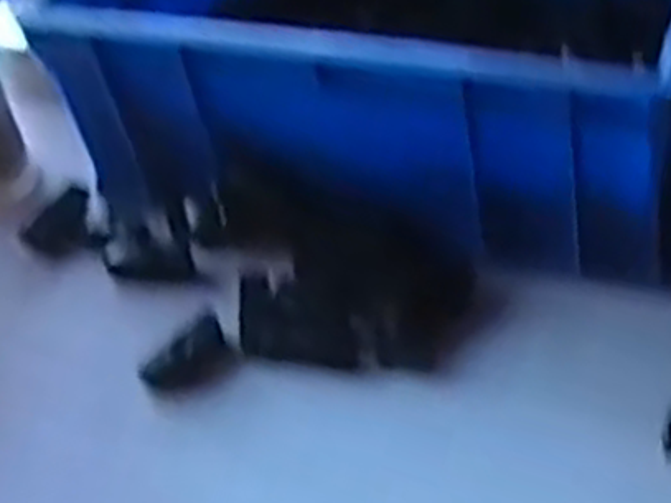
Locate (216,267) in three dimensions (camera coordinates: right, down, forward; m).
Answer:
(-0.062, 0.008, 0.639)

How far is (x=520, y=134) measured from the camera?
1.758 feet

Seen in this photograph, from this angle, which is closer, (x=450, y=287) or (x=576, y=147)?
(x=576, y=147)

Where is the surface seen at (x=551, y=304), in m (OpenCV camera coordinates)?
(0.104, 0.026, 0.572)

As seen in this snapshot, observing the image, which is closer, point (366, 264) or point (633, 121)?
point (633, 121)

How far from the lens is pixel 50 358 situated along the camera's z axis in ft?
2.060

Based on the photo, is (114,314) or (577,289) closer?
(577,289)

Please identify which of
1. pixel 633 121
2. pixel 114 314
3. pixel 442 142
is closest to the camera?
pixel 633 121

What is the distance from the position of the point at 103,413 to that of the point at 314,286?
11.7 centimetres

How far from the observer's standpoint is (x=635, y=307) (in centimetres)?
56.0

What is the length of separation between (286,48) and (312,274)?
0.115 metres

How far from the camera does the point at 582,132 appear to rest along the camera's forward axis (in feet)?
1.712

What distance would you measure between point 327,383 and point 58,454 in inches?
5.18

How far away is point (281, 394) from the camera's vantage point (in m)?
0.574

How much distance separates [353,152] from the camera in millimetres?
576

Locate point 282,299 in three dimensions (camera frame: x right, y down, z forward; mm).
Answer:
(-26, 23, 594)

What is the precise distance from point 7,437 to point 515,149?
28.2 cm

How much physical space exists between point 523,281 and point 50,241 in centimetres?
26.4

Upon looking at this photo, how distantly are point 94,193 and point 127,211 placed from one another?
27 mm

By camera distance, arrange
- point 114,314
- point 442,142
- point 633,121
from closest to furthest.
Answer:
point 633,121, point 442,142, point 114,314

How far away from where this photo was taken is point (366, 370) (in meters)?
0.573

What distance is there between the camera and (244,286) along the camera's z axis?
1.985ft

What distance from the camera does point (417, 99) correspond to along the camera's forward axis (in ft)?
1.794
